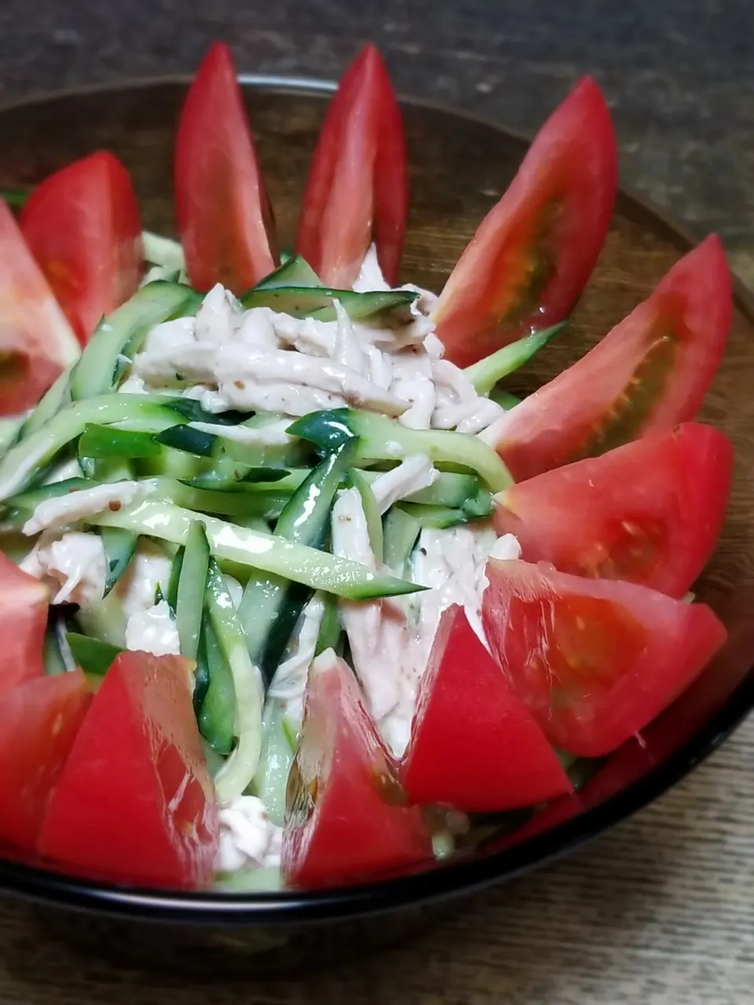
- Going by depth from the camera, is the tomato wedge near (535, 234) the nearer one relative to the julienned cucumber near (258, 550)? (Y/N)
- N.
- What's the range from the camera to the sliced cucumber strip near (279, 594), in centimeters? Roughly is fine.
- I'd estimate 26 centimeters.
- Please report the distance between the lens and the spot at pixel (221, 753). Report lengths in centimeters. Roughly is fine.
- Roughly 25 centimeters from the viewpoint.
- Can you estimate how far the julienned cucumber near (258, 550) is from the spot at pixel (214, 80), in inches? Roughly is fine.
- My estimate is 5 inches.
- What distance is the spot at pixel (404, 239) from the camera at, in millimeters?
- 334 millimeters from the camera.
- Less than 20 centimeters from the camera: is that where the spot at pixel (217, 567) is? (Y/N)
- N.
